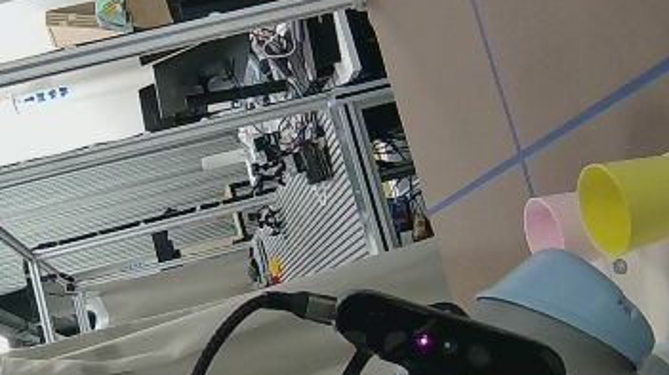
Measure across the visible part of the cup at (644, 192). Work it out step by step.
Real size ≈ 6.3 cm
Edge pixels: (634, 160), (660, 238)
Apparent size = √((660 − 634)² + (238 − 160)²) = 82 px
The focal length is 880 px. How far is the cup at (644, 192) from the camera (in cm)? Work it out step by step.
Depth = focal length × real size / apparent size = 880 × 6.3 / 82 = 67.6 cm
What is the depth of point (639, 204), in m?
0.666
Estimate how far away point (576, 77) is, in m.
0.858
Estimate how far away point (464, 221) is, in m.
1.261
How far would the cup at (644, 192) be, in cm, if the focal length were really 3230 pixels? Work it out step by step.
Depth = focal length × real size / apparent size = 3230 × 6.3 / 82 = 248.2 cm
